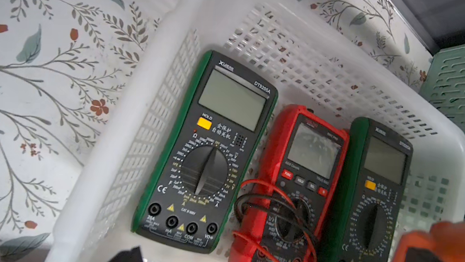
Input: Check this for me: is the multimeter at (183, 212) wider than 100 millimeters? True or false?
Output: False
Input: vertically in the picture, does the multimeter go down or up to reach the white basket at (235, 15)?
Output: up
